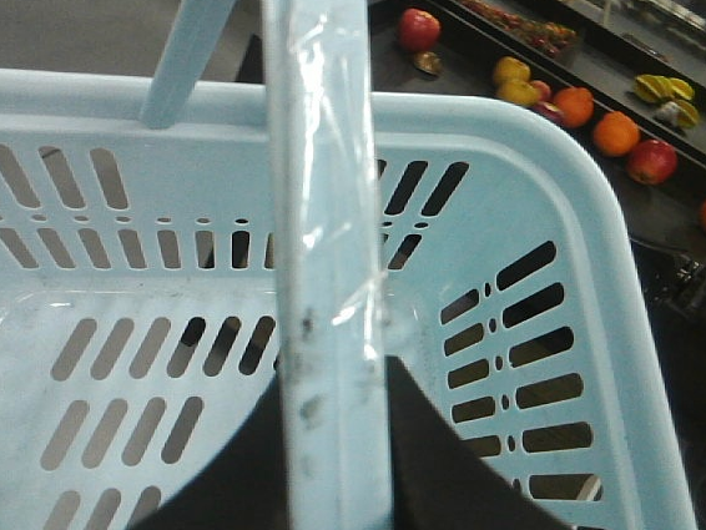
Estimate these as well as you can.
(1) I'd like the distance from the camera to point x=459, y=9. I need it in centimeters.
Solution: 156.2
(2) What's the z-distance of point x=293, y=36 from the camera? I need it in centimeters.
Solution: 9.1
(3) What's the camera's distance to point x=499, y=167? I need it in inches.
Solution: 9.2
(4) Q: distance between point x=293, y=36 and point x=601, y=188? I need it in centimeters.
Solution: 15.6
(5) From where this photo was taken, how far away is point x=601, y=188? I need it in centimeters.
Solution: 21.5
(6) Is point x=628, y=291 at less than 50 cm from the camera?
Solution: yes
